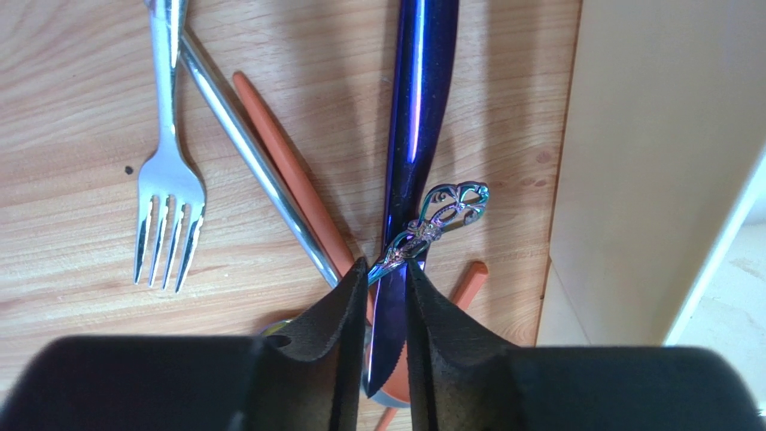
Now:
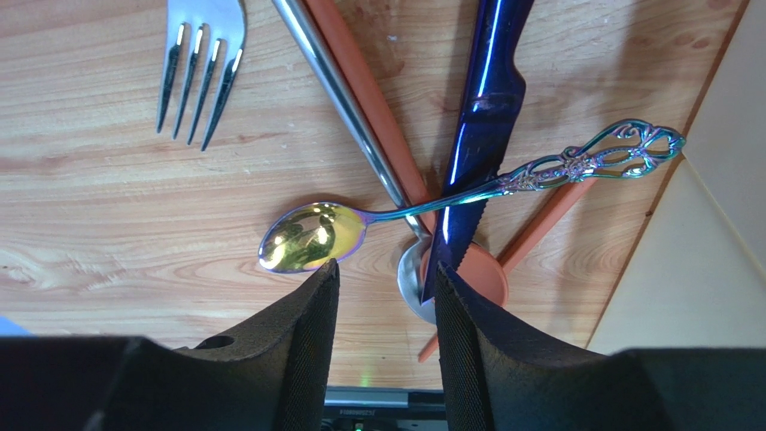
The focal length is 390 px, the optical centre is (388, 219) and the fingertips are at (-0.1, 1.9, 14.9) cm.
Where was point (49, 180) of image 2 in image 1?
[1, 320]
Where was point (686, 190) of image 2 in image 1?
[557, 286]
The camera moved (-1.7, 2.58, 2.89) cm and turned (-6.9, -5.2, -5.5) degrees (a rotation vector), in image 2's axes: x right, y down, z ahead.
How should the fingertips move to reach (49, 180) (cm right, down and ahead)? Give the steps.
Match in image 1: (1, 320)
Lens distortion: small
With the camera's turn undone = (1, 320) rotated by (6.9, 5.2, 5.5) degrees = (66, 233)
Shift in y = 233 - 180 = 53 px
Pixels from centre = 233 - 219 = 14 px
Depth = (focal length × move down - pixels from centre × move ahead) / shift = (390 × 2.58 - 14 × 2.89) / 53 = (1006.2 - 40.46) / 53 = 965.74 / 53 = 18.2 cm
Right of the camera ≈ -16.0 cm
Down from the camera ≈ -1.9 cm
From the fingertips = (right, down, depth) - fingertips = (-16.0, -1.9, 18.2) - (-0.1, 1.9, 14.9) = (-15.9, -3.8, 3.3) cm
Between the fingers? no
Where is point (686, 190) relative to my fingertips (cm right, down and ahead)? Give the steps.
Match in image 1: (557, 286)
Lens distortion: small
With the camera's turn undone = (557, 286) rotated by (6.9, 5.2, 5.5) degrees = (592, 258)
Shift in x = 592 - 686 = -94 px
Pixels from centre = 592 - 388 = 204 px
Depth = (focal length × move right - pixels from centre × move ahead) / shift = (390 × (-1.7) - 204 × 2.89) / (-94) = (-663 - 589.56) / (-94) = -1252.56 / (-94) = 13.3 cm
Right of the camera = (x - centre x) × depth / focal length = (686 - 388) × 13.3 / 390 = 10.2 cm
Down from the camera = (y - centre y) × depth / focal length = (190 - 219) × 13.3 / 390 = -1.0 cm
From the fingertips = (right, down, depth) - fingertips = (10.2, -1.0, 13.3) - (-0.1, 1.9, 14.9) = (10.3, -2.9, -1.6) cm
Between the fingers? no
